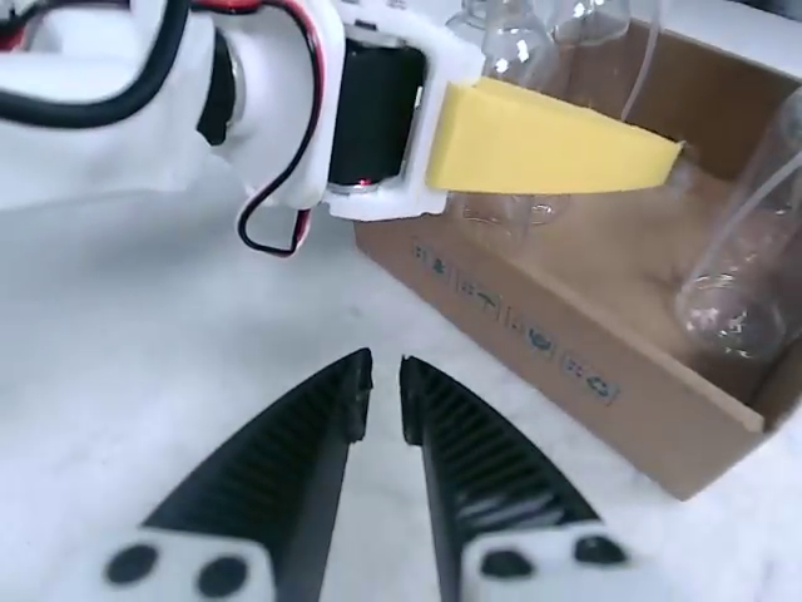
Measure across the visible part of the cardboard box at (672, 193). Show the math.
Real span ≈ 15.6 cm
Endpoints: (526, 379), (770, 71)
Apparent span = √((770 − 526)² + (379 − 71)²) = 393 px
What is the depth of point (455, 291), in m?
0.20
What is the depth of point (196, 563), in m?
0.07
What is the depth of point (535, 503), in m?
0.09
